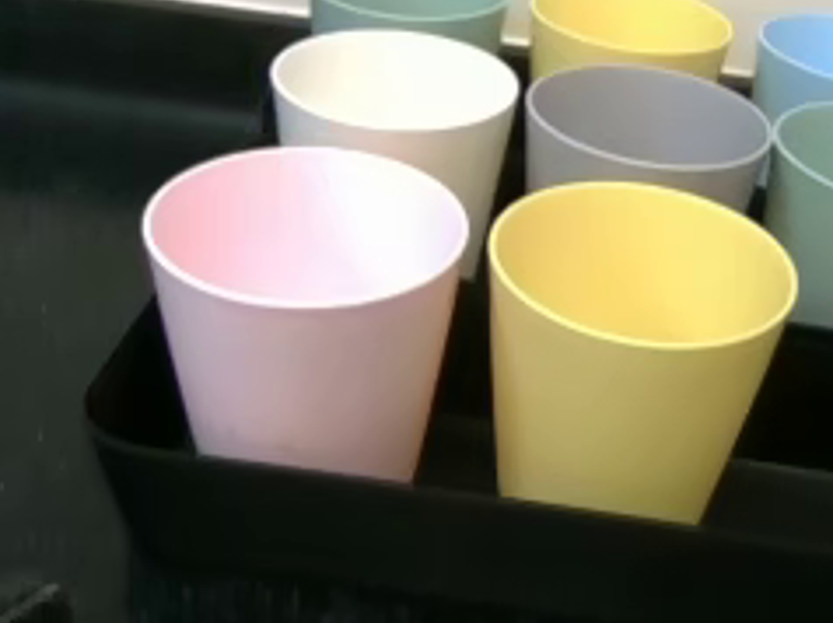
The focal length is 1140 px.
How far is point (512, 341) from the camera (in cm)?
26.9
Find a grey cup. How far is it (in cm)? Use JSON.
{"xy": [631, 124], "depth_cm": 38.9}
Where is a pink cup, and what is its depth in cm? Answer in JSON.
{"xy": [306, 239], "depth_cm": 31.1}
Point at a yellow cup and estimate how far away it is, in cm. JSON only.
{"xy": [645, 281], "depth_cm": 31.6}
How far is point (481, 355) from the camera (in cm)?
34.6
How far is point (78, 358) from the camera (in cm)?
36.7
